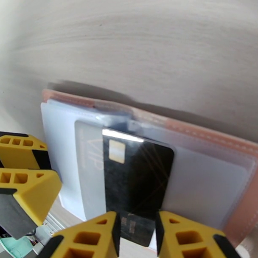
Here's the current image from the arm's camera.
Check the wrist cam and decide if the hand goes up or down to aim at the black credit card @ <142, 170>.
Answer:
up
camera to the black credit card @ <142, 170> distance pls
Answer:
8.3 cm
